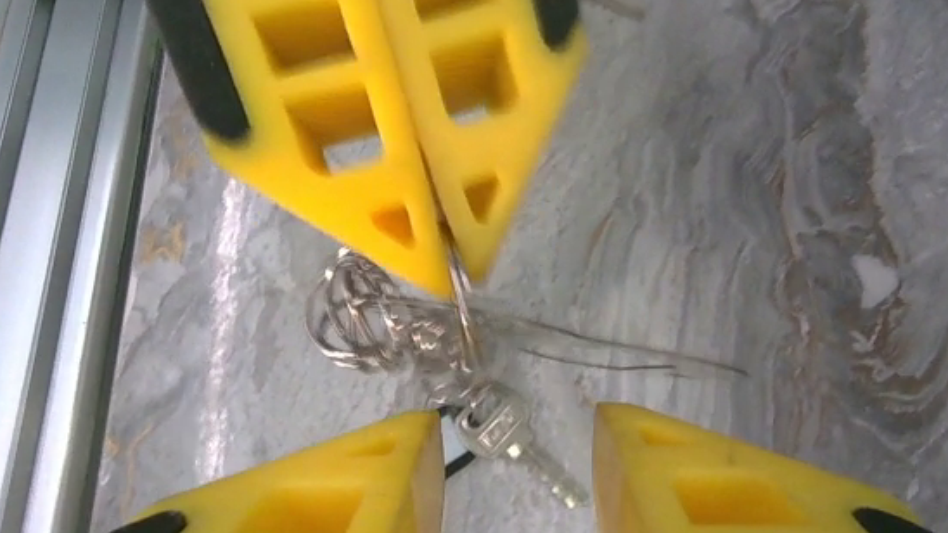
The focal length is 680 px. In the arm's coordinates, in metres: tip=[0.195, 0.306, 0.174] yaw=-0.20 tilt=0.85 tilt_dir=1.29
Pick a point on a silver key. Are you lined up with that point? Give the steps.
Silver key: at (493, 426)
Spot straight below the gripper: (480, 459)
Offset right in the image ~ 0.005 m
Offset up in the image ~ 0.011 m
Image right, in the arm's axes = (cos(yaw), sin(yaw)) = (cos(-0.20), sin(-0.20)) = (0.980, -0.199)
Image up, in the arm's axes = (-sin(yaw), cos(yaw)) = (0.199, 0.980)
Move = offset right * image right + offset up * image up = 0.005 * (0.980, -0.199) + 0.011 * (0.199, 0.980) = (0.007, 0.010) m
Target = tip + move = (0.195, 0.306) + (0.007, 0.010) = (0.202, 0.316) m
Length of the move = sqrt(0.007**2 + 0.010**2) = 0.012 m
Lined up (within 0.02 m)? 0.012 < 0.02, so yes
